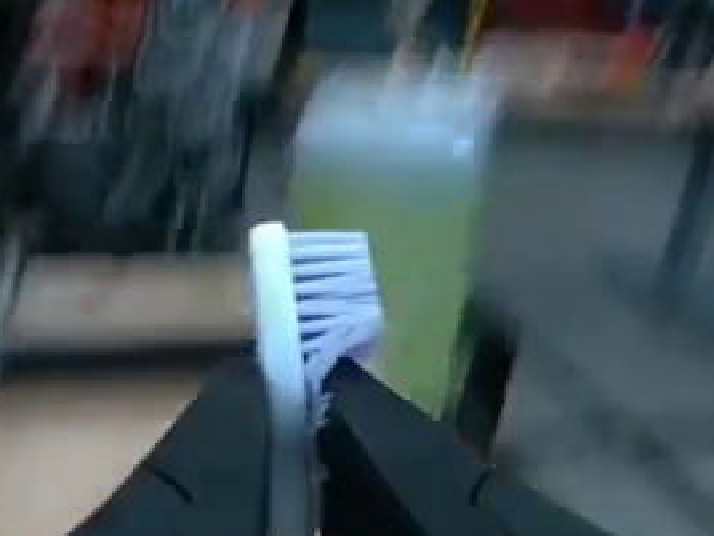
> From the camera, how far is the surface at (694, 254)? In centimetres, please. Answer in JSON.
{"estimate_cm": 312.5}
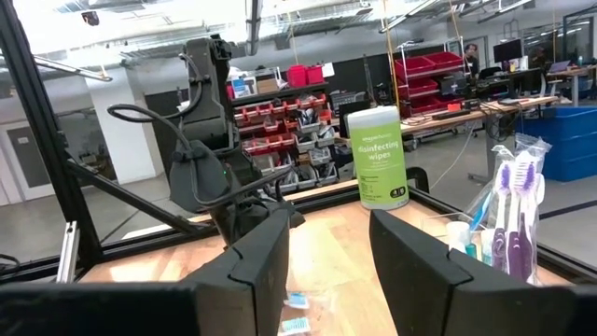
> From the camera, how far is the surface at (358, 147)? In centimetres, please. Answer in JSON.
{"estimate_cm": 64.1}
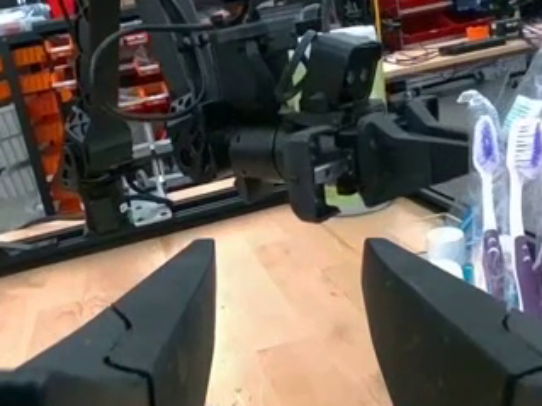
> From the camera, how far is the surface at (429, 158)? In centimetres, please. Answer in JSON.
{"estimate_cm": 34.6}
